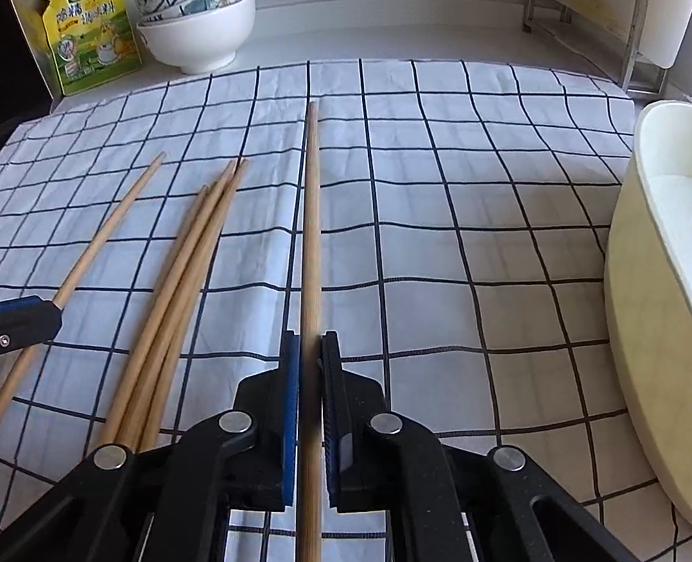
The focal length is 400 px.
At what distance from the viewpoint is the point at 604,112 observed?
28.3 cm

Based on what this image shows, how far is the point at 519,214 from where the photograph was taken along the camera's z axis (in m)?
0.223

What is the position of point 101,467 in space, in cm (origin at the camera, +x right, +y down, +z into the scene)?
(-4.5, 3.7, 5.8)

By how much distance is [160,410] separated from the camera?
156 mm

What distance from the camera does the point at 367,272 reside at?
20.0cm

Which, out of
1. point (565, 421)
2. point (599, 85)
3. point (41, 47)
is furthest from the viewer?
point (41, 47)

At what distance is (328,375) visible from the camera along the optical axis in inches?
3.96

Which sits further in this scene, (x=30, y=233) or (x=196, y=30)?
(x=196, y=30)

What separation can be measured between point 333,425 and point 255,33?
497mm

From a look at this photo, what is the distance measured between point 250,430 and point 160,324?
121mm

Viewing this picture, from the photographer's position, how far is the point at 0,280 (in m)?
0.205

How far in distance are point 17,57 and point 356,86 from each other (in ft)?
1.418

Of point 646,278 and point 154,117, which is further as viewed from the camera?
point 154,117

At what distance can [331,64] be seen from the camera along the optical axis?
313mm

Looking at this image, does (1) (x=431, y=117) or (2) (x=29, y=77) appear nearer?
(1) (x=431, y=117)

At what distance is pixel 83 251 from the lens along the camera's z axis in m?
0.218

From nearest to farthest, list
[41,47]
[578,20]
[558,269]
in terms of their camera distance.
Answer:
[558,269]
[41,47]
[578,20]

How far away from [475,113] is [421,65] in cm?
6.8

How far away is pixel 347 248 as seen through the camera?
211 millimetres

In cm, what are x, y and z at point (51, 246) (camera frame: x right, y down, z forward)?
(-21.0, -2.2, 22.4)

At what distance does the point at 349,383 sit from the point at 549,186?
21.3 cm

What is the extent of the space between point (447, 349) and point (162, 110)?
1.034 feet

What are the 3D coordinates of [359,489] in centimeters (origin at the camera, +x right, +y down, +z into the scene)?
(0.3, 4.0, 6.9)
